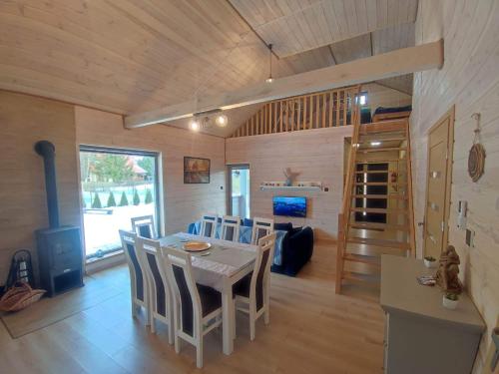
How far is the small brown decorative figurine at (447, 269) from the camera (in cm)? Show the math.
Edges: (447, 245), (451, 294)
True size ≈ 27.9 cm
Size in the image = √((451 - 447)² + (294 - 245)²) = 49 px
Focal length ≈ 220 px
Depth = focal length × true size / size in the image = 220 × 27.9 / 49 = 125.3 cm
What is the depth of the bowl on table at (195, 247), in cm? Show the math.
Edges: (182, 246), (211, 246)
True size ≈ 35.5 cm
Size in the image = 211 - 182 = 29 px
Depth = focal length × true size / size in the image = 220 × 35.5 / 29 = 269.3 cm
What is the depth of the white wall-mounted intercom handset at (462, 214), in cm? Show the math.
Edges: (463, 200), (461, 229)
True size ≈ 18.2 cm
Size in the image = √((463 - 461)² + (229 - 200)²) = 29 px
Depth = focal length × true size / size in the image = 220 × 18.2 / 29 = 138.1 cm
